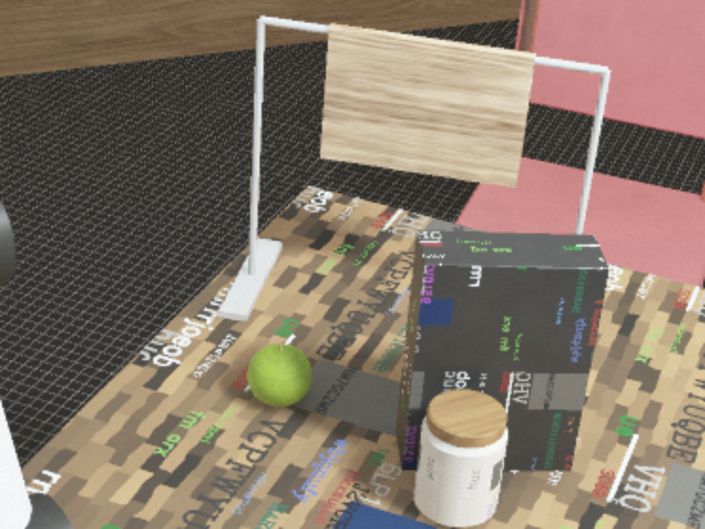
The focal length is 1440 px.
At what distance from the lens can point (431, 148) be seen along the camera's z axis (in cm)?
144.8

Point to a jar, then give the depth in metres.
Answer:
[461,457], 1.205 metres

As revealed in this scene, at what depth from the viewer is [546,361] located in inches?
49.74

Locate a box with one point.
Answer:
(505, 336)

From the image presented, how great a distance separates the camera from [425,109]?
1.429 metres

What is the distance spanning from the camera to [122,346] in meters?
2.926

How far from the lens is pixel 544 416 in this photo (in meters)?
1.295

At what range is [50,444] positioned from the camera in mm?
1315

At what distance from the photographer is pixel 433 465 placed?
4.015ft

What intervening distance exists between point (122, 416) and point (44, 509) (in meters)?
0.425

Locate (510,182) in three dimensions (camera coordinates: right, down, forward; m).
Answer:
(0.160, -0.082, 1.449)

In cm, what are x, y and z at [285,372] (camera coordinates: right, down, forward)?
(-6.3, 10.2, 135.5)

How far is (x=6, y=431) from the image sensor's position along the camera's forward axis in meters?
0.920
